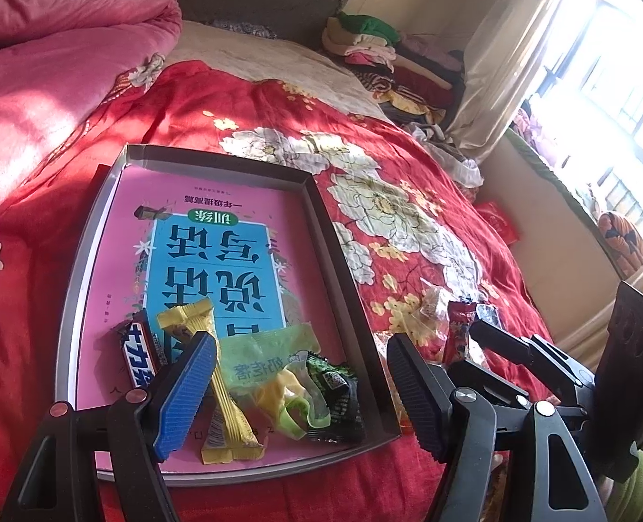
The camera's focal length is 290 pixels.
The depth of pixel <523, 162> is 55.6 inches.
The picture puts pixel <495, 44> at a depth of 49.4 inches.
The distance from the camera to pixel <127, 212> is 8.9 inches.
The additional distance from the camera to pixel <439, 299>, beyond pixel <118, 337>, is 5.2 inches.
